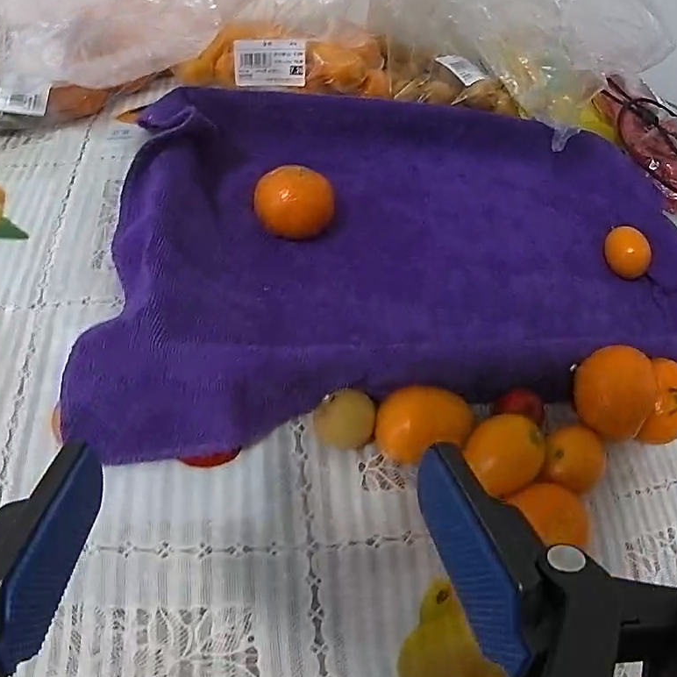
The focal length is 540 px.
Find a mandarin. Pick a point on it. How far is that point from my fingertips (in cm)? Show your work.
Where the fingertips would meet: at (259, 451), depth ≈ 13.1 cm
Mandarin: at (293, 202), depth ≈ 27.1 cm
Ahead = object depth − fingertip depth = 27.1 − 13.1 = 14.0 cm
Right of the fingertips ≈ 1.7 cm
Down from the fingertips ≈ -9.0 cm
Total distance = √(ahead² + right² + down²) = √(14.0² + 1.7² + (-9.0)²) = 16.7 cm
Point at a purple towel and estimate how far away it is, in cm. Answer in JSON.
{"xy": [401, 298], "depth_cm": 26.8}
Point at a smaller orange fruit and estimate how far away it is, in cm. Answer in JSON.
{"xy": [626, 252], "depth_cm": 28.0}
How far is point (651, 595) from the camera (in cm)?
6.2
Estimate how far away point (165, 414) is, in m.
0.201
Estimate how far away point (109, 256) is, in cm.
27.8
